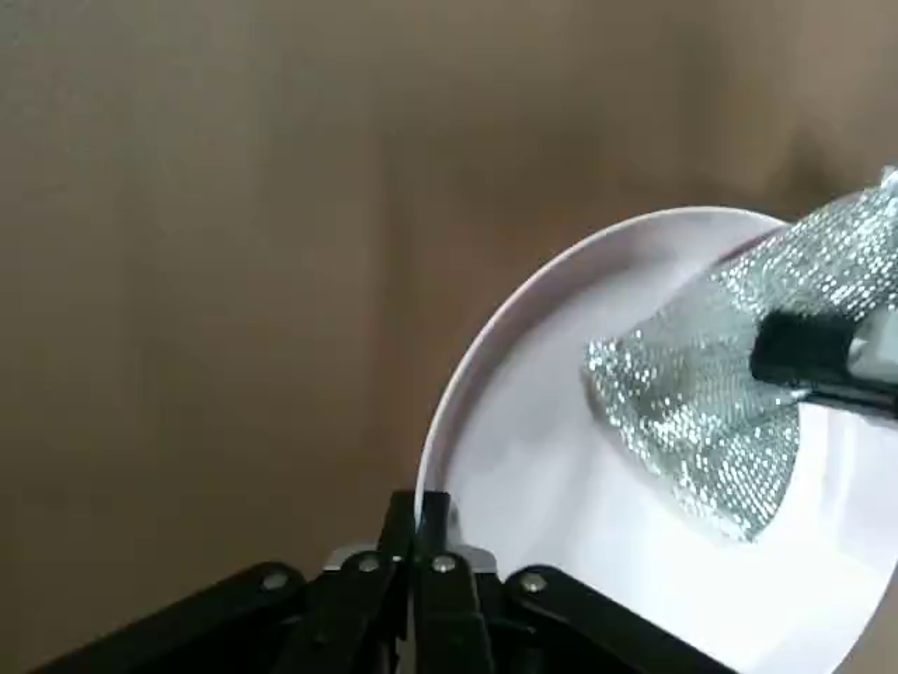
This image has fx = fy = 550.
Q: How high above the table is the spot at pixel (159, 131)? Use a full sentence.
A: The spot at pixel (159, 131) is 0.000 m above the table.
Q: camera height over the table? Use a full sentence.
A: The lens's height over the table is 0.156 m.
